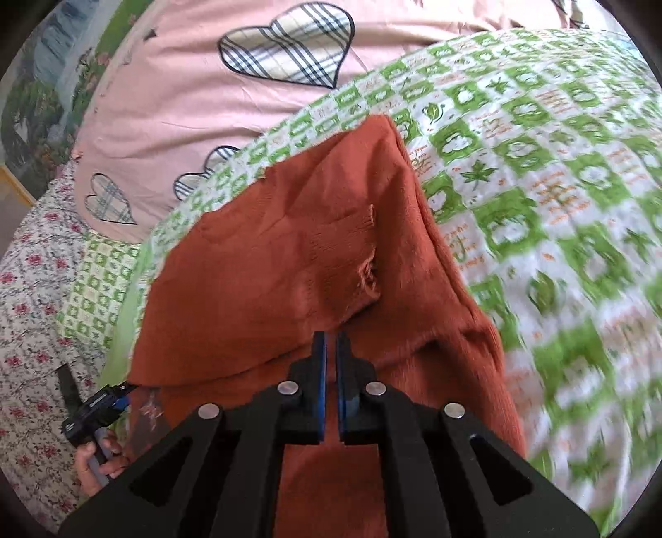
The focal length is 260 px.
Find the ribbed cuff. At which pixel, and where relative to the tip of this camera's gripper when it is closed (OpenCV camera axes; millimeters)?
(368, 277), offset (24, -34, 28)

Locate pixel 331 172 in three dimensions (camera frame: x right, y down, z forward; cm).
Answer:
(0.2, -9.1, 21.8)

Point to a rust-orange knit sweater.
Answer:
(289, 256)

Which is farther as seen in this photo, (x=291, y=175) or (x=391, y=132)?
(x=291, y=175)

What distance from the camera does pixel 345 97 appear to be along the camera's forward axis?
30.6cm

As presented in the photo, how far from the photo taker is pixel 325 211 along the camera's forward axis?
221 millimetres

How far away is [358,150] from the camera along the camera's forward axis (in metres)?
0.21

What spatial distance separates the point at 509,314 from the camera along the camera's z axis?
0.10 meters

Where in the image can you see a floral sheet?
[29,289]

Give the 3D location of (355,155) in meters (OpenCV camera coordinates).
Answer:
(0.023, -0.104, 0.208)

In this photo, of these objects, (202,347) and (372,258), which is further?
(202,347)

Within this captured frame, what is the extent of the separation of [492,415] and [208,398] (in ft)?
0.74

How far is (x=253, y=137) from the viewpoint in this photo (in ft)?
1.31

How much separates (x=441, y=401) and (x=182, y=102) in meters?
0.52

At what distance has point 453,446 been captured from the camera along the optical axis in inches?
1.94

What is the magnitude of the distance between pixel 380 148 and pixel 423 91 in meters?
0.11

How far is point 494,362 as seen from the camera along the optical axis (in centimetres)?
9.2

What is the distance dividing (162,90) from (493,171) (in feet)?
1.64

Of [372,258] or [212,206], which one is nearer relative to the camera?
[372,258]

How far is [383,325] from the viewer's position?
0.14 meters

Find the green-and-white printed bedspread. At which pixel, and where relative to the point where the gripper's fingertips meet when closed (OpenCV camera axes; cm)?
[538, 174], offset (13.8, -10.2, -1.3)
